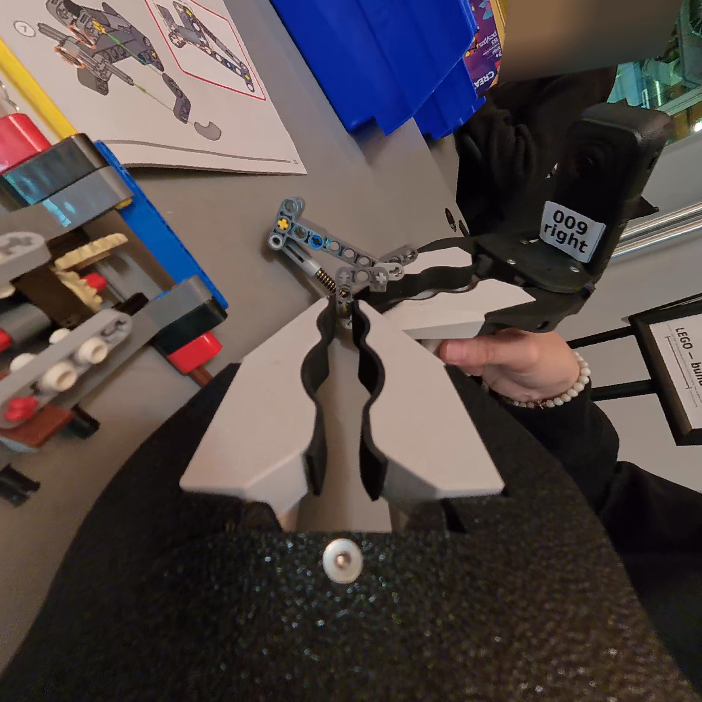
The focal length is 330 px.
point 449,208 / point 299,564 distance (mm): 497
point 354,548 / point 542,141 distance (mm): 989
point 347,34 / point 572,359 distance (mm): 277
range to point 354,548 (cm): 5.3
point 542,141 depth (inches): 29.8
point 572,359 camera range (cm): 24.2
